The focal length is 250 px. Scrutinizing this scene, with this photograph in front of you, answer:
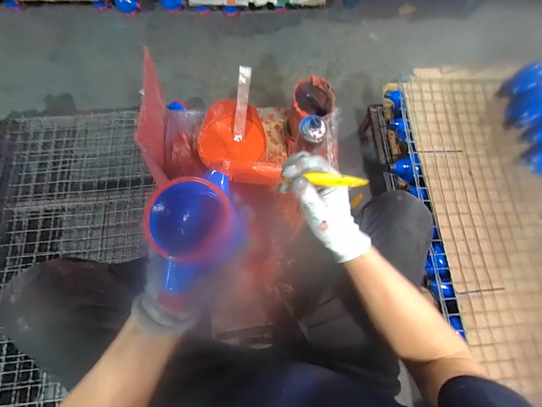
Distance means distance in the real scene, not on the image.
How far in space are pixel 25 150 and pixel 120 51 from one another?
0.566 metres

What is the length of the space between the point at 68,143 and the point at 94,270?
1.967 ft

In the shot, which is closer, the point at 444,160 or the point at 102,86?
the point at 444,160

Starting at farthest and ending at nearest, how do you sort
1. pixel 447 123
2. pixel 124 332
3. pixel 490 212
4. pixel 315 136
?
pixel 447 123 → pixel 490 212 → pixel 315 136 → pixel 124 332

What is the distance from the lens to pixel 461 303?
588 mm

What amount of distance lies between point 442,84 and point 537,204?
42.6cm

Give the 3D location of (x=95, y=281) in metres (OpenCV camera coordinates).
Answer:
(-0.266, 0.118, 0.377)

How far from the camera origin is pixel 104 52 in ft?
3.315

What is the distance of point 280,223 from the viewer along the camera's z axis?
795 mm

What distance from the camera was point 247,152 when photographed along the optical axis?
0.577 m

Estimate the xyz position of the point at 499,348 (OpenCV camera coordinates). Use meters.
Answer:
(0.514, 0.326, 0.558)

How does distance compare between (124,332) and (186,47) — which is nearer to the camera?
(124,332)

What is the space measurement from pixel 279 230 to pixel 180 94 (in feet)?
2.122

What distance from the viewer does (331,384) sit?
0.976ft

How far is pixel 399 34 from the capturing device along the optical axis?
1109mm

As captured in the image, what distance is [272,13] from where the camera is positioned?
3.517ft

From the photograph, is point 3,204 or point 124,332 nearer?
point 124,332

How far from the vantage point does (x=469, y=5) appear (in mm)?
1059

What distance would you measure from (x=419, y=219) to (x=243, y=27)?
110.5 cm

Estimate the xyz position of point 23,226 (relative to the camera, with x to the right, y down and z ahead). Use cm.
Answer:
(-70.6, 6.6, 70.7)

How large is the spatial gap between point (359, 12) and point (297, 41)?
30.9 cm

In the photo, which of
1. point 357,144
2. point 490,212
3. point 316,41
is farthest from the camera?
point 316,41

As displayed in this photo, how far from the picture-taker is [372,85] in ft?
3.292
